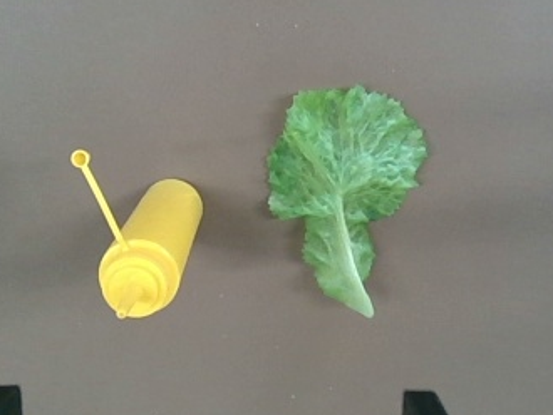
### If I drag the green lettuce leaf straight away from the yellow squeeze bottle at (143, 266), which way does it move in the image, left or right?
right

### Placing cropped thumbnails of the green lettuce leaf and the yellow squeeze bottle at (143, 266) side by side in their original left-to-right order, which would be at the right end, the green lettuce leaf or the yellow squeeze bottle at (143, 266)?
the green lettuce leaf

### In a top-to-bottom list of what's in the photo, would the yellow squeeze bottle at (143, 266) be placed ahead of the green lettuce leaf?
no

